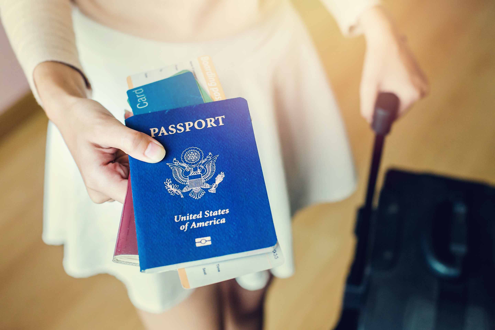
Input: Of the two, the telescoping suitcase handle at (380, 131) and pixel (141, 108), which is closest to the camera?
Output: Pixel (141, 108)
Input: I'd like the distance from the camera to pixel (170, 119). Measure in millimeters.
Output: 401 millimeters
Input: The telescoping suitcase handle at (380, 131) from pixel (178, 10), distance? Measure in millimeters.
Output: 355 millimeters
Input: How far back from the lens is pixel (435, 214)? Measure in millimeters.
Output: 898 millimeters
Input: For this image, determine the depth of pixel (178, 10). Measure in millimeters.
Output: 459 millimeters
